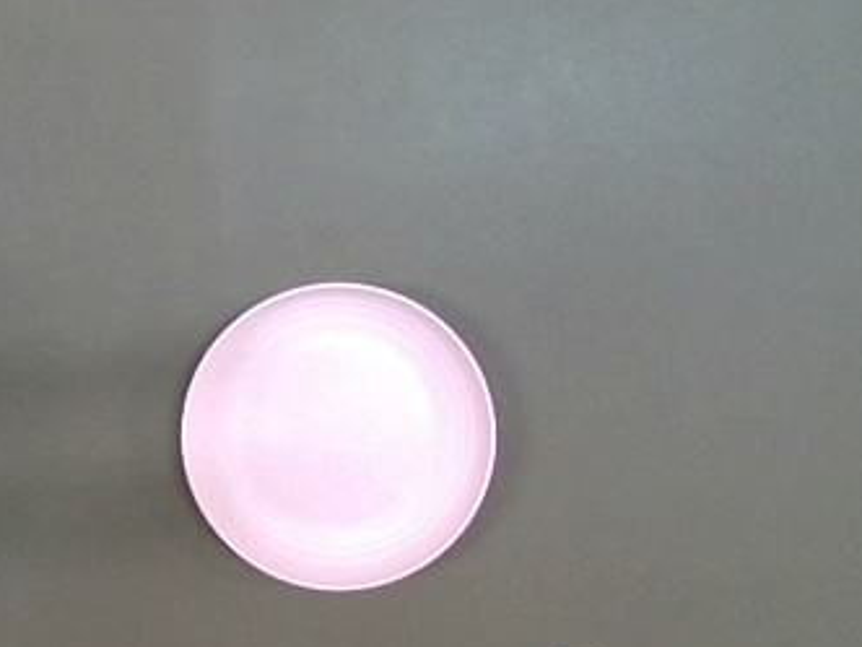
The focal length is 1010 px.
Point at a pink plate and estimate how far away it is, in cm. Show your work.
Position in the image: (336, 435)
Endpoints: (180, 437), (494, 437)
Span in pixels = 494 - 180 = 314 px
True span ~ 19.9 cm
Distance from the camera = focal length * true span / span in pixels = 1010 * 19.9 / 314 = 64.0 cm
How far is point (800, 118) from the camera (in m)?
0.623
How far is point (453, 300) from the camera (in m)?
0.642
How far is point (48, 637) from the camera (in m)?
0.674
